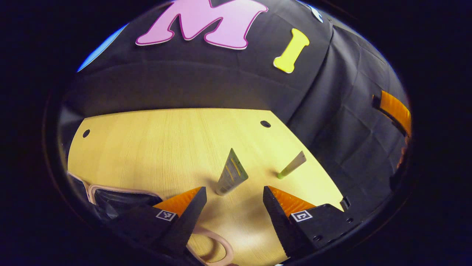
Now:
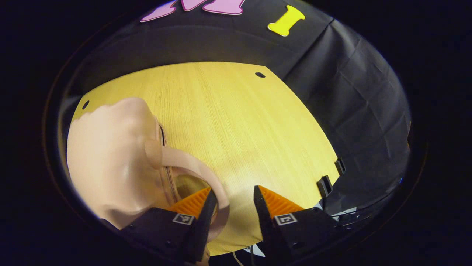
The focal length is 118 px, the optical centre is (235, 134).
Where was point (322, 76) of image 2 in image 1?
[327, 114]
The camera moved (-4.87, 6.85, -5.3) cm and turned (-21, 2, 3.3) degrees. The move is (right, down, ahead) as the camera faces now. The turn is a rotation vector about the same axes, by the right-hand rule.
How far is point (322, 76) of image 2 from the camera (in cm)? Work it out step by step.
Match in image 1: (327, 114)
Lens distortion: too large to triangulate
Estimated depth ≈ 45.7 cm
